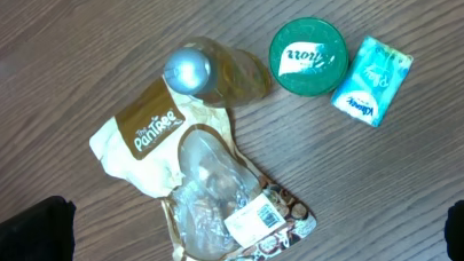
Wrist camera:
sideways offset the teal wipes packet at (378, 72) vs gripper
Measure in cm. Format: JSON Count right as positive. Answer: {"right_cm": 10.1}
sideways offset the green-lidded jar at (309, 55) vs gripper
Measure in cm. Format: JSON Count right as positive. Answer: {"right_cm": 3.1}
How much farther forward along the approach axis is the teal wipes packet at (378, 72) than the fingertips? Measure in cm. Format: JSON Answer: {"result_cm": 25.0}
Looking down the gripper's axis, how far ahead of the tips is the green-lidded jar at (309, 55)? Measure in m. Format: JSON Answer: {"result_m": 0.209}
